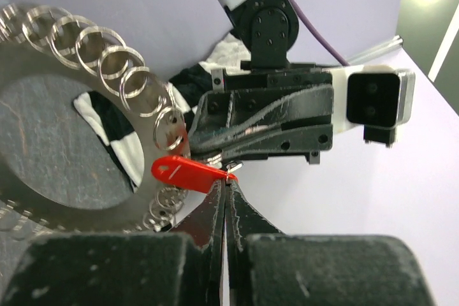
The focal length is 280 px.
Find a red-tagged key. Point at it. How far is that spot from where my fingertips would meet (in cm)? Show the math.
Where the fingertips would meet: at (225, 185), depth ≈ 15.0 cm
Red-tagged key: at (176, 170), depth ≈ 13.8 cm
Ahead = object depth − fingertip depth = 13.8 − 15.0 = -1.2 cm
Right of the fingertips ≈ -2.4 cm
Down from the fingertips ≈ -0.8 cm
Straight-line distance = √(ahead² + right² + down²) = √((-1.2)² + (-2.4)² + (-0.8)²) = 2.8 cm
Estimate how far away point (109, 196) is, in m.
0.675
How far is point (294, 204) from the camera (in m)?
0.869
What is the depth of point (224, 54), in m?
0.811
